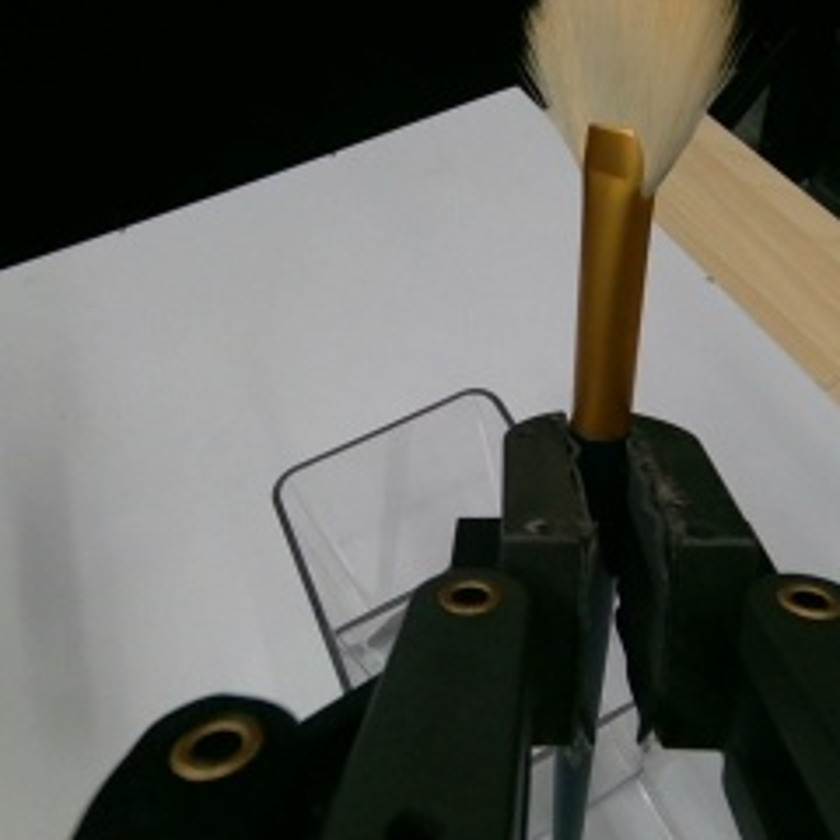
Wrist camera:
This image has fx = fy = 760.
Operator: Sanity check: how long is the gold ferrule @ (x=617, y=208) really?
A: 4 centimeters
B: 2 centimeters
Robot: A
Operator: What's the camera's distance to the gold ferrule @ (x=617, y=208)?
A: 8 centimeters
B: 4 centimeters
Robot: A
Operator: What's the depth of the makeup brush @ (x=628, y=61) in this frame?
A: 4 centimeters
B: 8 centimeters
Robot: B
